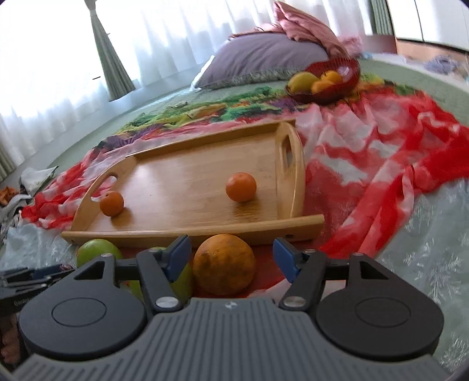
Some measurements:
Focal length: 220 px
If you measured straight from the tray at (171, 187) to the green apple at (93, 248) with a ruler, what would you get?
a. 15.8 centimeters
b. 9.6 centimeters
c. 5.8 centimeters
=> a
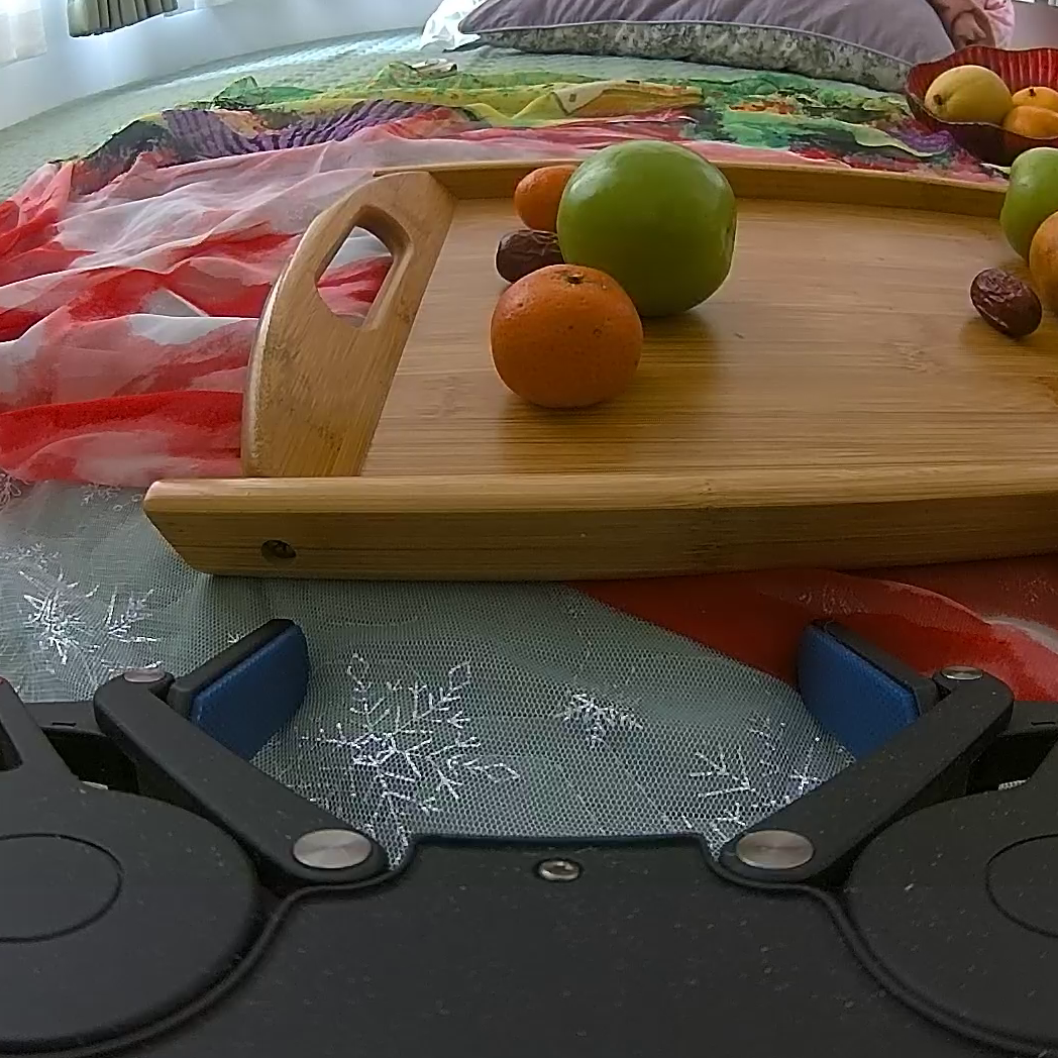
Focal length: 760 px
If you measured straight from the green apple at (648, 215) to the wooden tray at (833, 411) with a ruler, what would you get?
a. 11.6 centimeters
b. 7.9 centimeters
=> b
